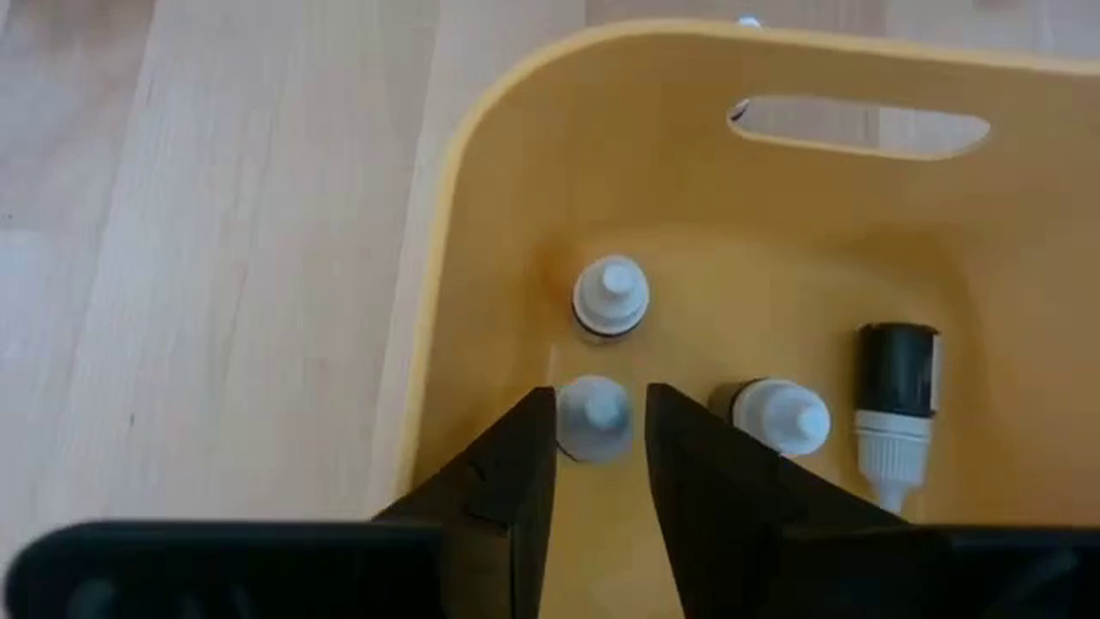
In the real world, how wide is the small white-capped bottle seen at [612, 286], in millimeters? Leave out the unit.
18
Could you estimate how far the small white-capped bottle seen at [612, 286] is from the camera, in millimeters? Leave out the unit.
122
